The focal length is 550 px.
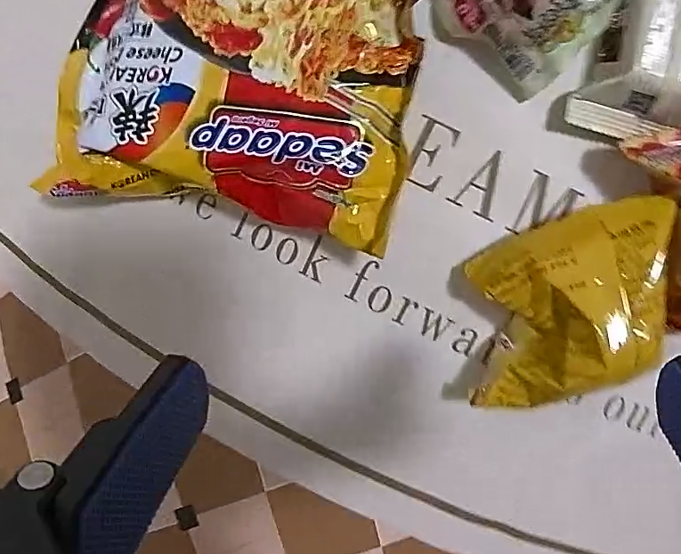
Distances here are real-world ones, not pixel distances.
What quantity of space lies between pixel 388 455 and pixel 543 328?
94 mm

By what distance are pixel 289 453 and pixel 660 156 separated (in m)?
0.213

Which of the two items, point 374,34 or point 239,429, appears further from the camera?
point 239,429

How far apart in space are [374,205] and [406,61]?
60 millimetres

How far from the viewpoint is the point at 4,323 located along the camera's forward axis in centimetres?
27.7

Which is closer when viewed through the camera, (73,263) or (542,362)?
(542,362)

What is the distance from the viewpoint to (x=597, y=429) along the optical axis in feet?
0.756

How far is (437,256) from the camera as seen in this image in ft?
0.766

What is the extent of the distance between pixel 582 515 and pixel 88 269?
0.902ft

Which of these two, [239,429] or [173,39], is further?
[239,429]

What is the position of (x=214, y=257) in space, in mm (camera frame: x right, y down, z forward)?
(-58, -8, 249)

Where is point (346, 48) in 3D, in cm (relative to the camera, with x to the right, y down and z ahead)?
(0.1, -9.2, 20.8)

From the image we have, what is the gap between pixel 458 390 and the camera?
0.238m

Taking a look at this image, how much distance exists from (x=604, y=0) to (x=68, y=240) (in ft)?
0.928

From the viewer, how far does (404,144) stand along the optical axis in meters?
0.216

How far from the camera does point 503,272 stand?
211 millimetres

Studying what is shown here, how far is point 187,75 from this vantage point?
0.694 ft

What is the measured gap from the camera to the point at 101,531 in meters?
0.076

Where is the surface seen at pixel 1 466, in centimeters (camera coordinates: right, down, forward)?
(-22.1, 12.7, 28.8)

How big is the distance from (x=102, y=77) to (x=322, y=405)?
17.8 cm

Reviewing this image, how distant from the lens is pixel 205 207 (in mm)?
249
